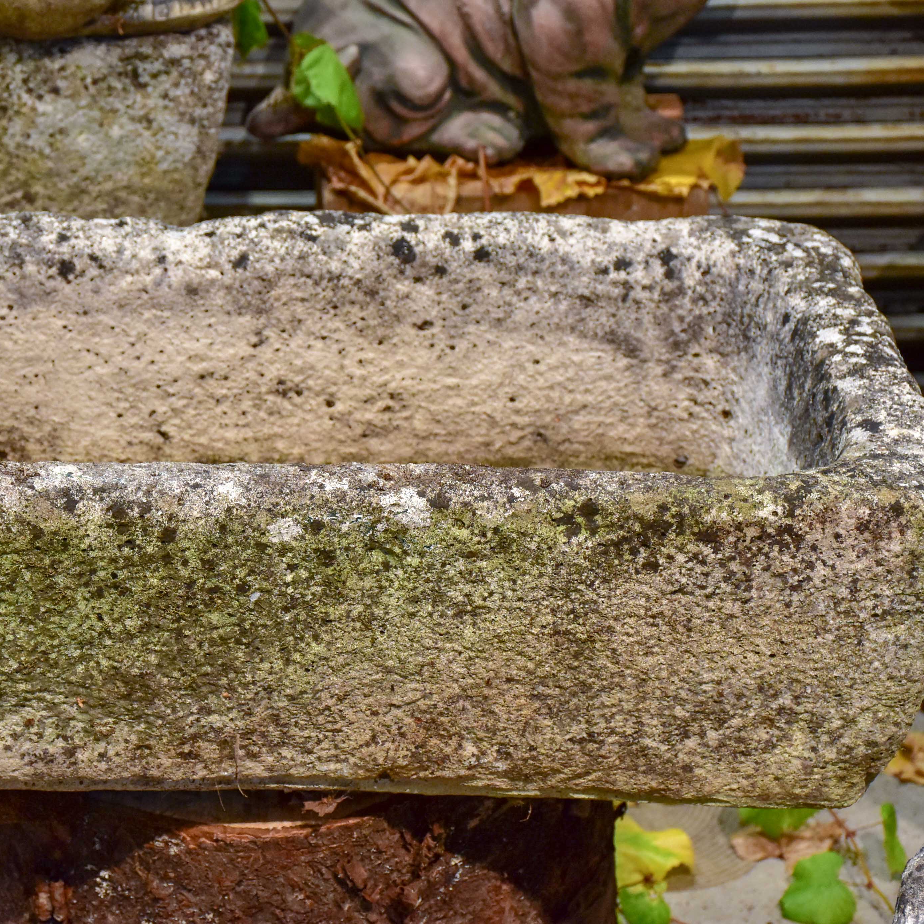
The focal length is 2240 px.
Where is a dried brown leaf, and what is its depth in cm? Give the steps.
Position in the image: (788, 843)
Opposite edges: (734, 850), (842, 836)
Size in pixels = sqrt((842 - 734)**2 + (850 - 836)**2) = 109 px
True size ~ 6.5 cm
Depth = focal length * true size / size in pixels = 2240 * 6.5 / 109 = 133.6 cm
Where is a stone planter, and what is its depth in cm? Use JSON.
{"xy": [278, 509], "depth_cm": 88.1}
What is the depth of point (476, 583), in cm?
88.7
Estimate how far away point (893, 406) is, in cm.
93.7
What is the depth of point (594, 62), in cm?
143.1
